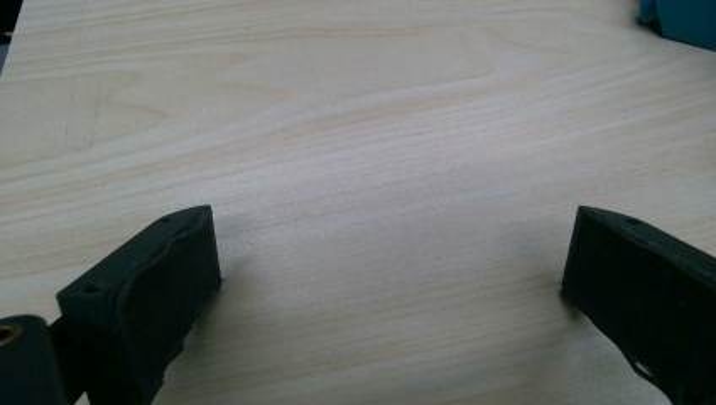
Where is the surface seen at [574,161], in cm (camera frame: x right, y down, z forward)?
(6.8, -1.3, 11.4)

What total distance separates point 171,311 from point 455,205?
78 millimetres

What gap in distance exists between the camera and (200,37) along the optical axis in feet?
0.47

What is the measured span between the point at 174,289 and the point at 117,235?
0.05 meters

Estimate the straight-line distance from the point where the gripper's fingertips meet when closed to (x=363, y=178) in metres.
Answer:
0.02

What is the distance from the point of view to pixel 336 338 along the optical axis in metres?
0.09

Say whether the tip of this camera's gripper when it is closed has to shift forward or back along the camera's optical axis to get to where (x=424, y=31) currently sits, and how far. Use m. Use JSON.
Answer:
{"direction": "forward", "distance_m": 0.028}

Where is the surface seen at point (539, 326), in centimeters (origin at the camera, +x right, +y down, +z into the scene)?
(4.6, 3.2, 9.3)

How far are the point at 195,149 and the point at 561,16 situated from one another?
0.15m

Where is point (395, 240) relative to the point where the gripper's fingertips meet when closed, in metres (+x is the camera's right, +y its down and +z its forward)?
(0.001, 0.003, -0.009)

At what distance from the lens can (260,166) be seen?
11.6 centimetres

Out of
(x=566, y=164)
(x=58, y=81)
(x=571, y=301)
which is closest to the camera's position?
(x=571, y=301)

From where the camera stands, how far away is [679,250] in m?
0.06

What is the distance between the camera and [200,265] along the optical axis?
3.11 inches

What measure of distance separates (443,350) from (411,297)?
15 millimetres

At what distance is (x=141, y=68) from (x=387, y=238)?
113mm

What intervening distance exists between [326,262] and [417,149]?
0.05 m

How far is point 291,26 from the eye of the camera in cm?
14.5

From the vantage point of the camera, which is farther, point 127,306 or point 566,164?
point 566,164

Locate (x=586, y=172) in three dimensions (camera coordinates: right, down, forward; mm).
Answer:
(71, -9, 112)

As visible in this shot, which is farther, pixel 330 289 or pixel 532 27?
pixel 532 27

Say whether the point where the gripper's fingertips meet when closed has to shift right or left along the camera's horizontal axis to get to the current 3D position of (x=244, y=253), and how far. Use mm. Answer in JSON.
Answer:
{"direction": "left", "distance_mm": 42}

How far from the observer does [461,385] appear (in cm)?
8.8

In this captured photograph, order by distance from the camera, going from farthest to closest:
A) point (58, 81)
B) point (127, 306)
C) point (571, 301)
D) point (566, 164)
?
point (58, 81) → point (566, 164) → point (571, 301) → point (127, 306)

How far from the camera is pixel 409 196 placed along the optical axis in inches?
4.34

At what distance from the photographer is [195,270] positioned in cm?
7.7

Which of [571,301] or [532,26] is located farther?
[532,26]
